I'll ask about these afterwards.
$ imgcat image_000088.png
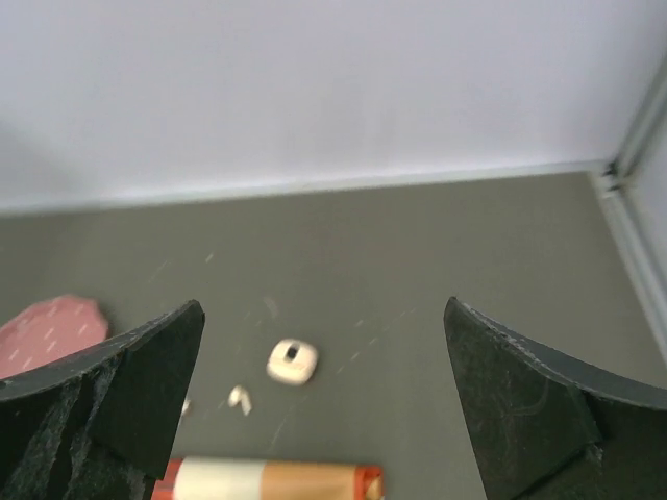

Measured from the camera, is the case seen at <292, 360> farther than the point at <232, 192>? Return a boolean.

false

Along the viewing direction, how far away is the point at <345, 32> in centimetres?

about 47.3 centimetres

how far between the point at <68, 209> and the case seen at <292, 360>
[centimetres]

about 54.9 centimetres

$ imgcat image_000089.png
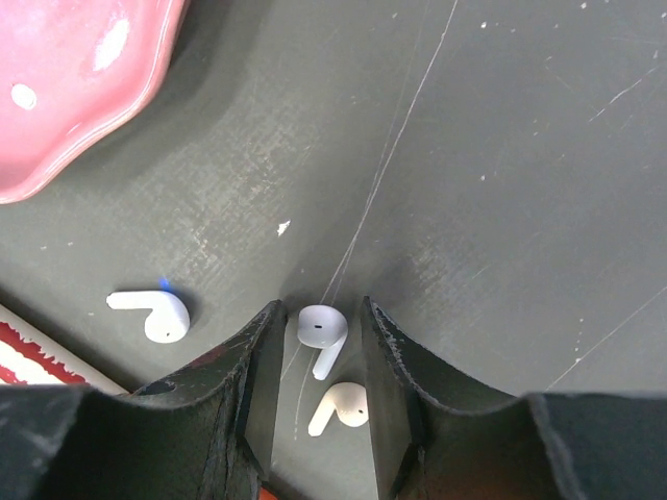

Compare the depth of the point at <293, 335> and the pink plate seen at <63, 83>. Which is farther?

the point at <293, 335>

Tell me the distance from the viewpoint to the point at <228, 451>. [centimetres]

about 6.5 centimetres

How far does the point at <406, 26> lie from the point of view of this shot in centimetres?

about 12.3 centimetres

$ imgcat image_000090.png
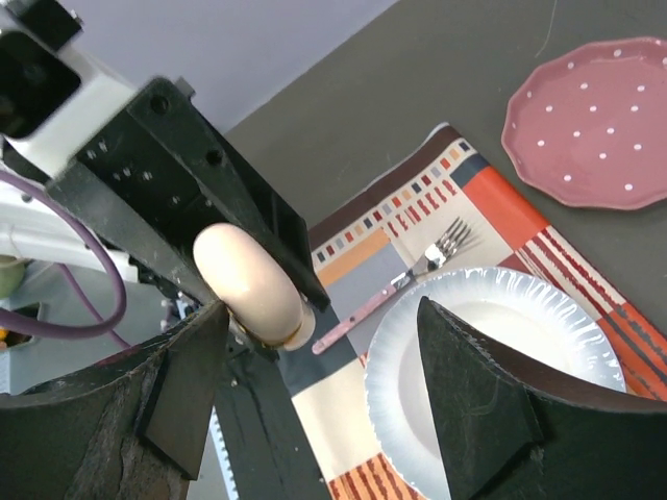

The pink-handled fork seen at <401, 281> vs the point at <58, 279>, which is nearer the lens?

the pink-handled fork seen at <401, 281>

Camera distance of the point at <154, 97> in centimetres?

about 17.8 centimetres

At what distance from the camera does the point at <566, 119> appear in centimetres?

about 42.7 centimetres

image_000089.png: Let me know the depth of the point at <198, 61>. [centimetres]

about 12.7 centimetres

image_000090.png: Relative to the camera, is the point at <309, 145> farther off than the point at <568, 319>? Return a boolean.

true

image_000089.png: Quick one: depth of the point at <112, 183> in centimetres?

about 14.0 centimetres

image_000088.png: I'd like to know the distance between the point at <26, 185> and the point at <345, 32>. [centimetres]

about 64.2 centimetres

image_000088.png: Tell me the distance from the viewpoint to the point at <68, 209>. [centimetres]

about 73.1 centimetres

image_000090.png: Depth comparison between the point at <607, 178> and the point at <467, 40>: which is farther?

the point at <467, 40>

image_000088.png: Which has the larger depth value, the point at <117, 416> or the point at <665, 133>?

the point at <665, 133>

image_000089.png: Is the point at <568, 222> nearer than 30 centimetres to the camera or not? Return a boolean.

true

